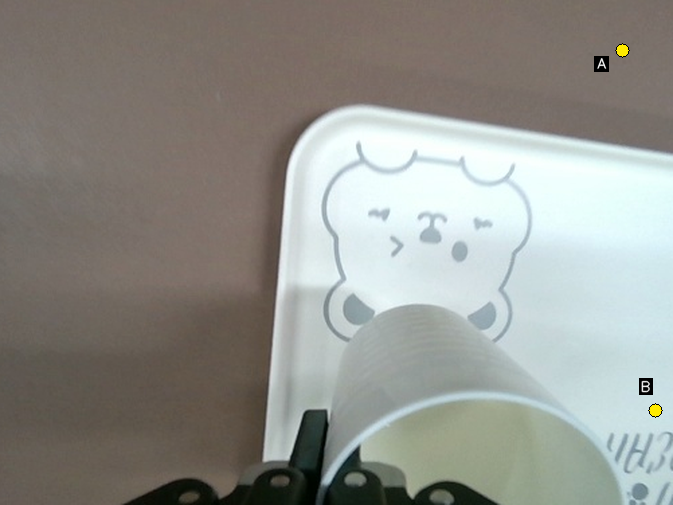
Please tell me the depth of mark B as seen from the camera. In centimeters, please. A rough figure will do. 27 cm
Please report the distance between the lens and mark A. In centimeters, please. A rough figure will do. 26 cm
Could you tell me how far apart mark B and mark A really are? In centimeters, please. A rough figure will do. 19 cm
